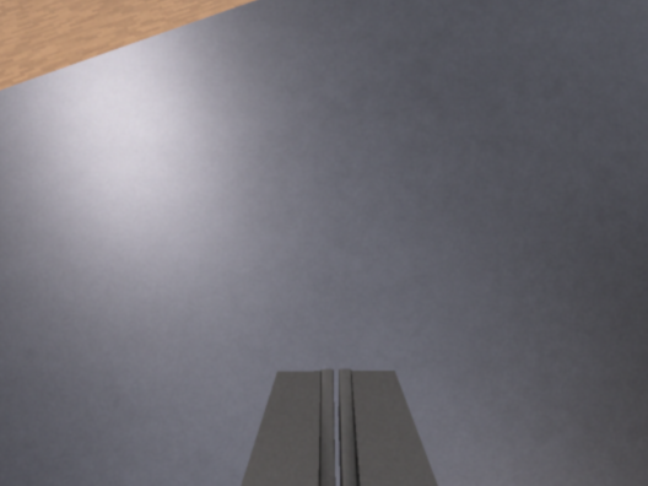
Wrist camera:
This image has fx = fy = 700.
The surface at 145,104 — depth, in mm? Tell me briefly. Answer: It's 273 mm away.
Is the surface at 196,266 set back farther from the camera than the surface at 184,103? (yes/no) Answer: no
Are the camera and the surface at 508,365 more than 100 mm apart? (yes/no) Answer: yes
Estimate the distance between the camera and the surface at 27,184. Report lengths in mm. Tell me briefly. Answer: 245 mm.
